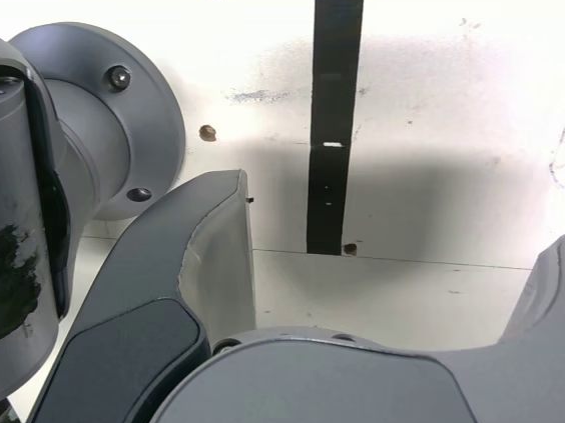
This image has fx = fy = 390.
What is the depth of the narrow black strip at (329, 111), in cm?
18.6
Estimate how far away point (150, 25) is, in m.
0.177
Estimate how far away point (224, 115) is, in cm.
19.4
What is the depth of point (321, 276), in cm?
23.7
